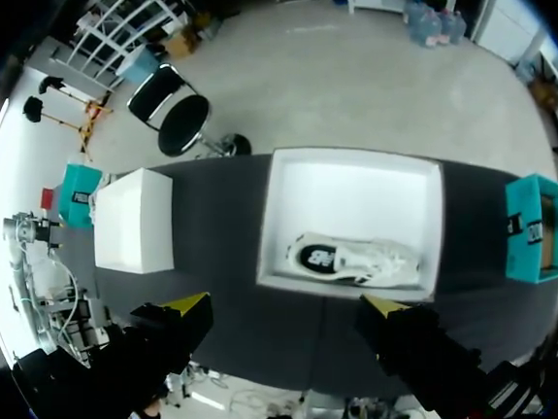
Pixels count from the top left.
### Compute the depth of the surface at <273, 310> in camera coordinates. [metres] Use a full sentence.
The z-distance from the camera to the surface at <273, 310> is 0.486 m.

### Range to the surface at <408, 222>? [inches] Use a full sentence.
The distance from the camera to the surface at <408, 222> is 16.5 in.

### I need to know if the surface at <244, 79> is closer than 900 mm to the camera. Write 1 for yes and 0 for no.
0

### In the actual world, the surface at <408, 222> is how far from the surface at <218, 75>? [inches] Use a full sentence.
As the crow flies, the surface at <408, 222> to the surface at <218, 75> is 80.9 in.

